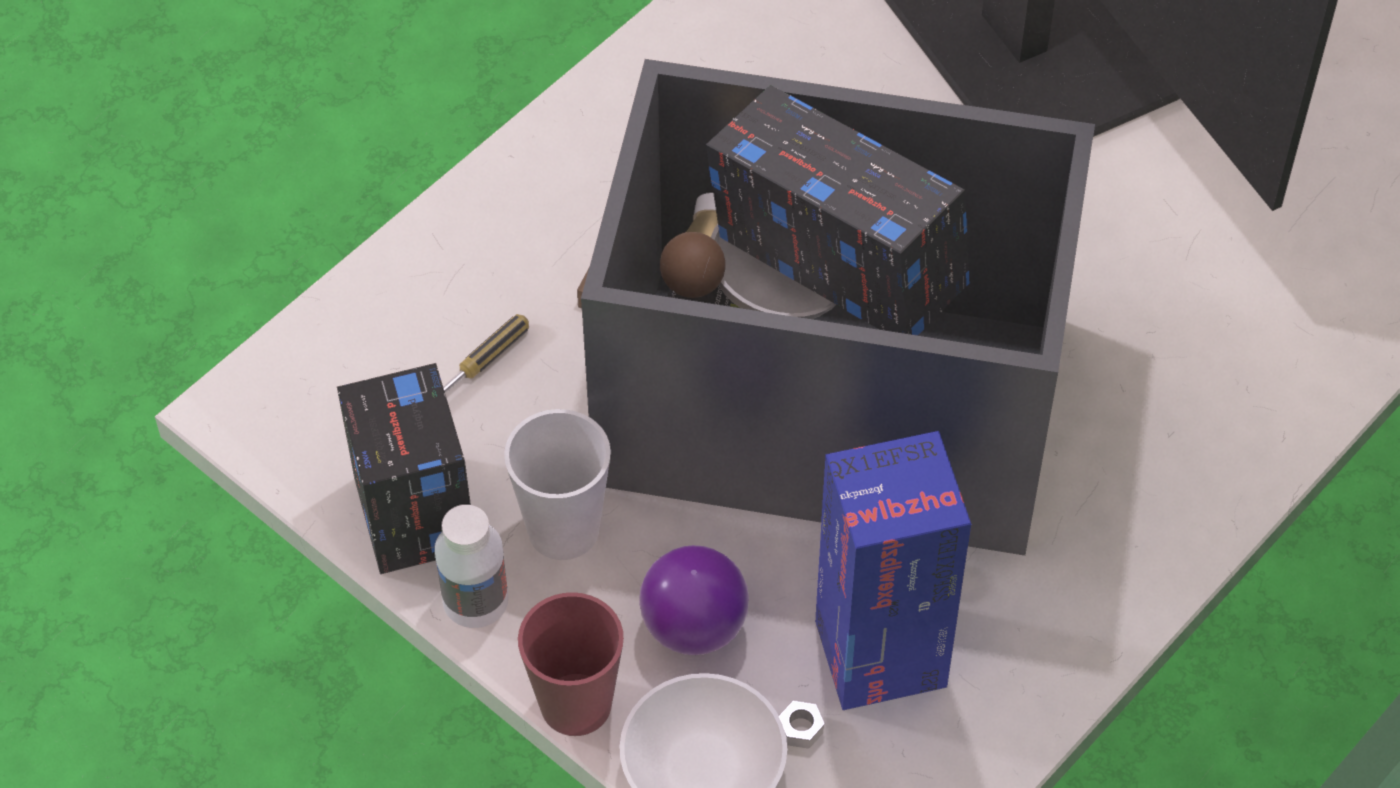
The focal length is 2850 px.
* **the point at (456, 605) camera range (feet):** 6.2
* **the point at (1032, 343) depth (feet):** 6.7
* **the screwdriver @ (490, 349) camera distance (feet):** 6.6
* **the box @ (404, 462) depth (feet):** 6.0
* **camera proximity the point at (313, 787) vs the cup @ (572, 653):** cup @ (572, 653)
